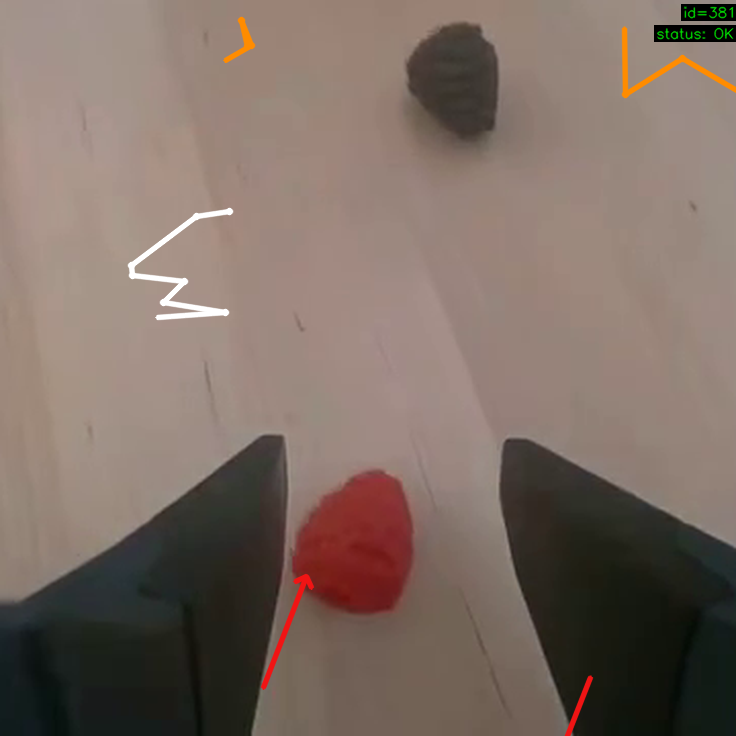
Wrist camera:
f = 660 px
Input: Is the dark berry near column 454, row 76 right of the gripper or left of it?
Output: Right
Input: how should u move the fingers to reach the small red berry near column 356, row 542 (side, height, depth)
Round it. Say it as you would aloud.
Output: One centimetre left, then two centimetres down, then one centimetre forward
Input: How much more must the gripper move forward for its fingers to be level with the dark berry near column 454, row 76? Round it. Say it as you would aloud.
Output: Nine centimetres
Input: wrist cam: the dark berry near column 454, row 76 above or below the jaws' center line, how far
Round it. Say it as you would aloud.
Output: Seven centimetres up
